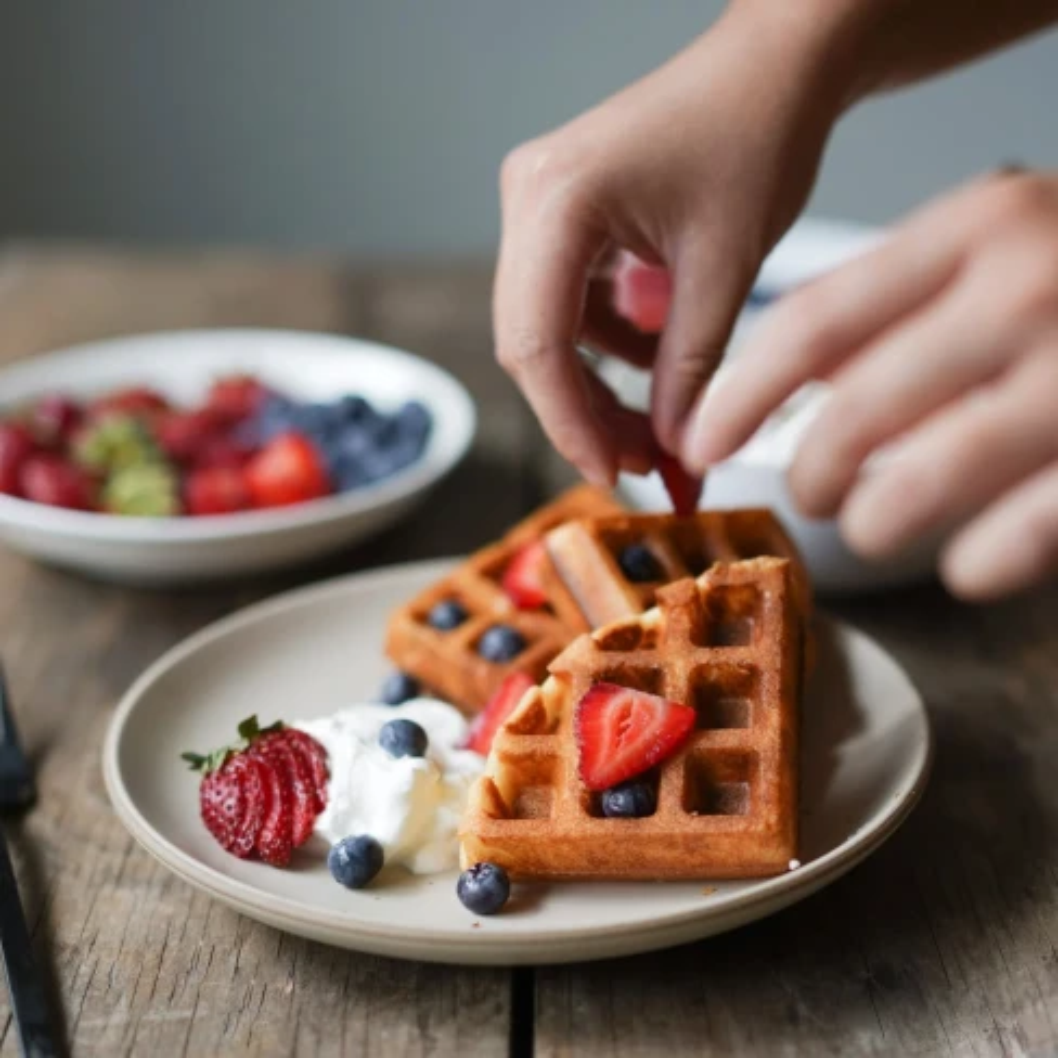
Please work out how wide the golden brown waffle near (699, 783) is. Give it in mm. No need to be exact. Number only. 80
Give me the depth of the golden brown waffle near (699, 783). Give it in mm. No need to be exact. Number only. 628
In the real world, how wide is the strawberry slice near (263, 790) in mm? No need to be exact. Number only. 37
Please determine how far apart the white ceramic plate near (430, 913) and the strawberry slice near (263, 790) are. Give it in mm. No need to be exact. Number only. 62
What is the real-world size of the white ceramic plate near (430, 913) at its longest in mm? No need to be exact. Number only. 223
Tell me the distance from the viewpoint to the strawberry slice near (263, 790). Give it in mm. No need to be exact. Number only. 633
